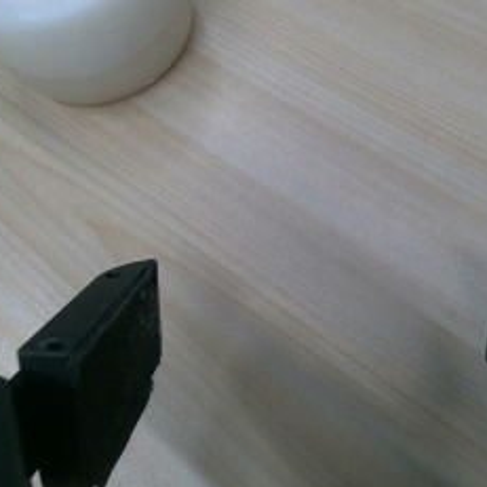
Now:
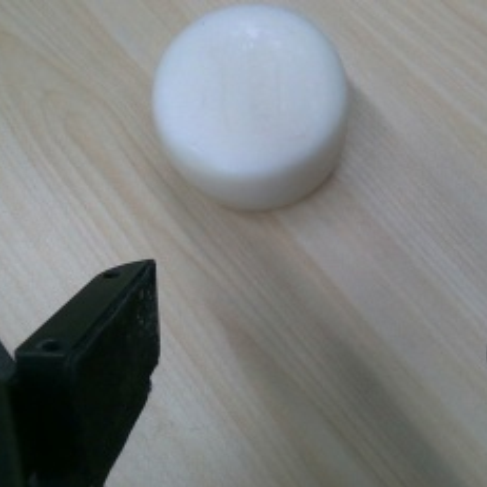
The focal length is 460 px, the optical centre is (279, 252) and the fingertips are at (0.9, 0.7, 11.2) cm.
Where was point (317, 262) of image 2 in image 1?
[190, 137]
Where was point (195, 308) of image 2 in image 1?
[59, 219]
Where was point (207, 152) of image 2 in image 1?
[8, 7]
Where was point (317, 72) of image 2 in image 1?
out of view
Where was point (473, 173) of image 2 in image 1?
[346, 11]
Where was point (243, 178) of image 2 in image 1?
[52, 22]
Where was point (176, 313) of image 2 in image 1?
[37, 229]
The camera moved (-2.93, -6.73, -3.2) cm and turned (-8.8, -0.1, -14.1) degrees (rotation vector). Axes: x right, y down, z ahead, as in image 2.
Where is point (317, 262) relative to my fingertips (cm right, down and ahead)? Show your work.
In image 1: (190, 137)
Lens distortion: small
Corrected for the turn = (190, 137) rotated by (8.8, 0.1, 14.1) degrees = (227, 39)
Parallax in y = 39 - 262 = -223 px
Pixels from centre = 39 - 252 = -213 px
Depth = (focal length * move down - pixels from centre * move ahead) / parallax = (460 * (-6.73) - (-213) * (-3.2)) / (-223) = (-3095.8 - 681.6) / (-223) = -3777.4 / (-223) = 16.9 cm
Right of the camera = (x - centre x) * depth / focal length = (317 - 279) * 16.9 / 460 = 1.4 cm
Down from the camera = (y - centre y) * depth / focal length = (262 - 252) * 16.9 / 460 = 0.4 cm
Offset = (right, down, depth) - fingertips = (1.4, 0.4, 16.9) - (0.9, 0.7, 11.2) = (0.5, -0.3, 5.7) cm
Between the fingers? no
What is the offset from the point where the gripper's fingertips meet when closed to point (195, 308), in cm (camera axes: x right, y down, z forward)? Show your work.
In image 1: (59, 219)
Lens distortion: small
Corrected for the turn = (59, 219) rotated by (8.8, 0.1, 14.1) degrees = (77, 92)
Parallax in y = 92 - 308 = -216 px
Pixels from centre = 92 - 252 = -160 px
Depth = (focal length * move down - pixels from centre * move ahead) / parallax = (460 * (-6.73) - (-160) * (-3.2)) / (-216) = (-3095.8 - 512) / (-216) = -3607.8 / (-216) = 16.7 cm
Right of the camera = (x - centre x) * depth / focal length = (195 - 279) * 16.7 / 460 = -3.0 cm
Down from the camera = (y - centre y) * depth / focal length = (308 - 252) * 16.7 / 460 = 2.0 cm
Offset = (right, down, depth) - fingertips = (-3.0, 2.0, 16.7) - (0.9, 0.7, 11.2) = (-3.9, 1.3, 5.5) cm
Between the fingers? no
